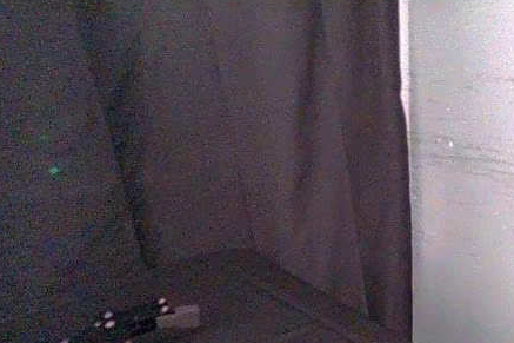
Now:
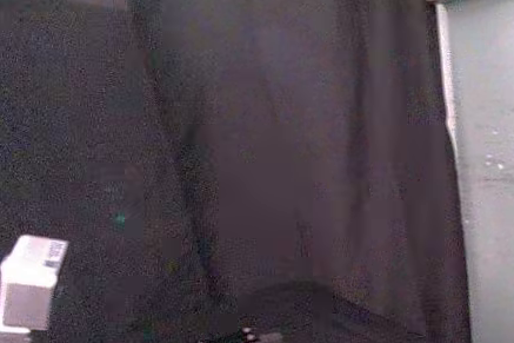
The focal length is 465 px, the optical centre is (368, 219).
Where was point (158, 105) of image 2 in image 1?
[85, 50]
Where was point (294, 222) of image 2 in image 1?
[236, 187]
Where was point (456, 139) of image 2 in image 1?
[409, 113]
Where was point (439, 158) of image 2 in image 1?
[390, 131]
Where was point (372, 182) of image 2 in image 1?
[319, 151]
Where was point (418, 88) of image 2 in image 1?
[372, 57]
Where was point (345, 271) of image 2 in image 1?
[287, 241]
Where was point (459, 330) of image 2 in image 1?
[399, 306]
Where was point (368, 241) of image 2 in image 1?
[313, 211]
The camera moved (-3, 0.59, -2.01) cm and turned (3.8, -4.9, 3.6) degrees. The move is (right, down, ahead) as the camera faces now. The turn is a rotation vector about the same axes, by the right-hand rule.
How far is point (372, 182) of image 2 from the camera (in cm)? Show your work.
Match in image 1: (319, 151)
Lens distortion: small
Corrected for the turn = (319, 151) rotated by (-3.8, 4.9, -3.6) degrees = (356, 184)
Disparity in x = 356 − 372 = -16 px
Pixels from centre = 356 − 368 = -12 px
Depth = (focal length × move right − pixels from centre × move ahead) ÷ disparity = (465 × (-3) − (-12) × (-2.01)) ÷ (-16) = (-1395 − 24.12) ÷ (-16) = -1419.12 ÷ (-16) = 88.7 cm
